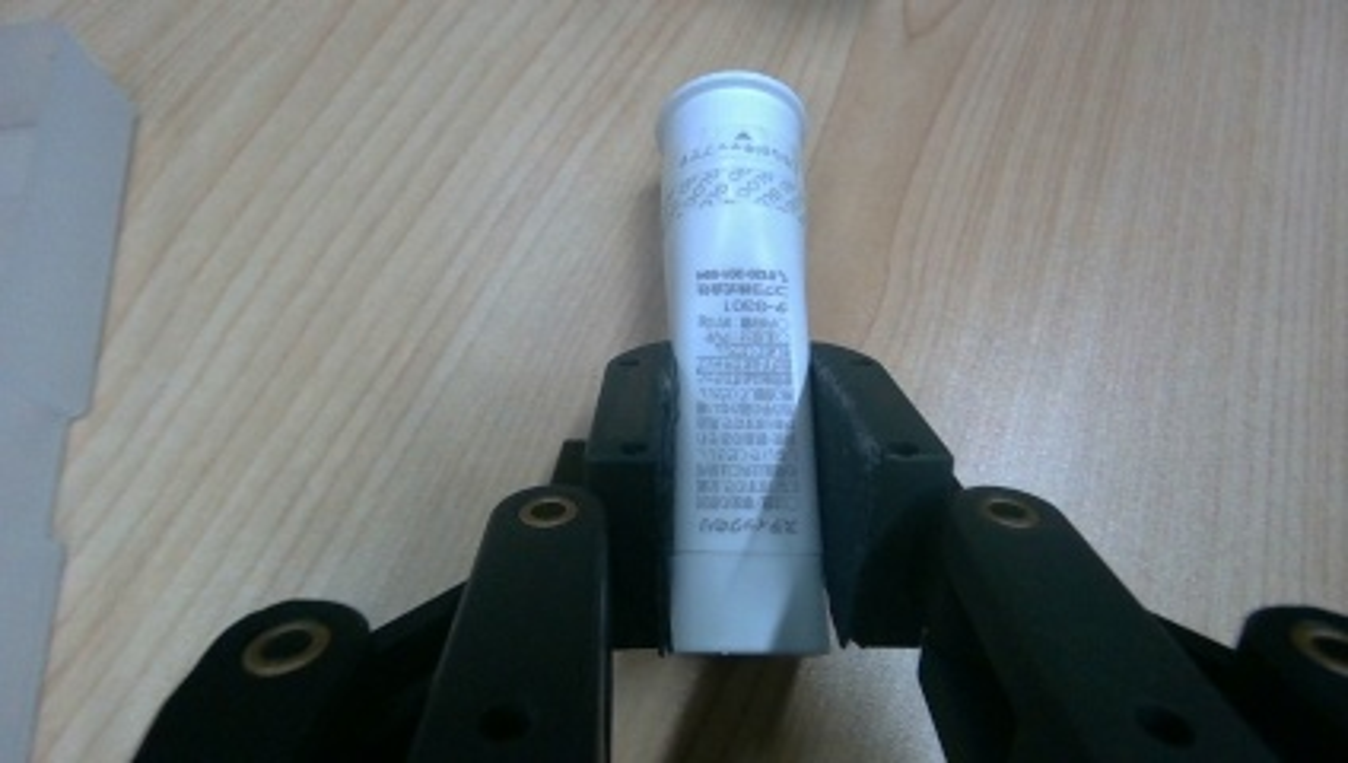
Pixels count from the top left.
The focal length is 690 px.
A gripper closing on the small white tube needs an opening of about 1.8 centimetres.
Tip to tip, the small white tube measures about 7.9 centimetres.
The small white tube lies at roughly 9.0 centimetres from the camera.
